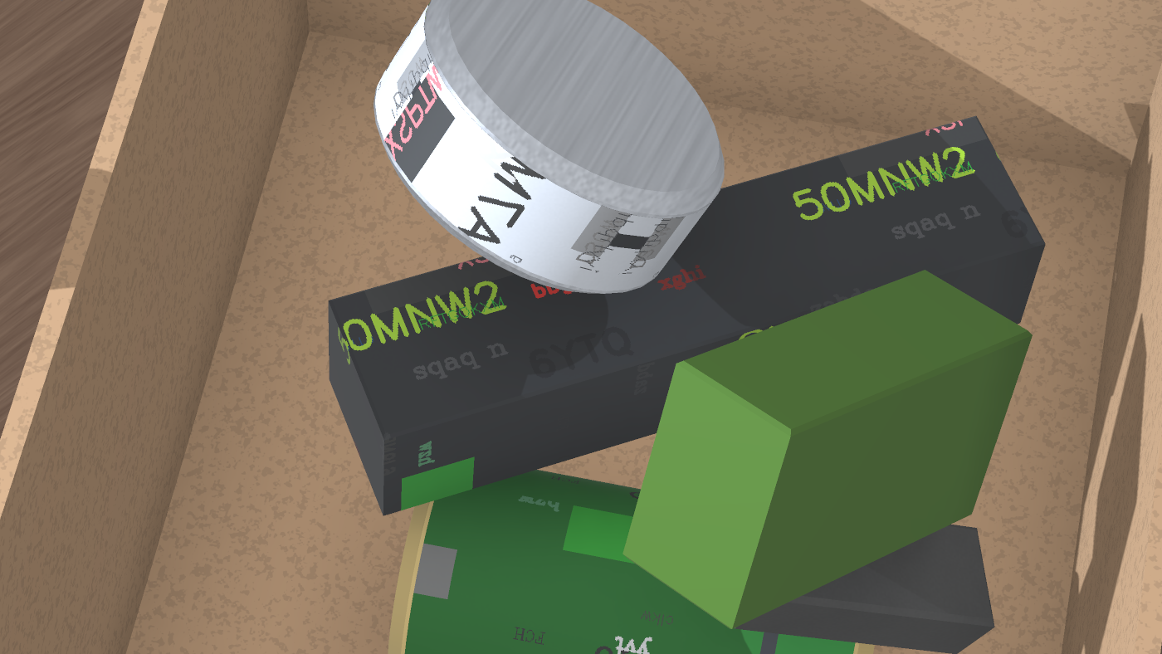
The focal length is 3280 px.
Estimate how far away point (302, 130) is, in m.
0.974
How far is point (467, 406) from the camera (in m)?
0.809
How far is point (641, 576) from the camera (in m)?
0.830
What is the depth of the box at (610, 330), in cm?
84.6
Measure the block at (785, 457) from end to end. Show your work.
Actual span ≈ 11.1 cm
Endpoints: (629, 532), (1030, 340)
Span in pixels = √((1030 - 629)² + (532 - 340)²) = 445 px
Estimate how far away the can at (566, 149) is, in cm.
79.4
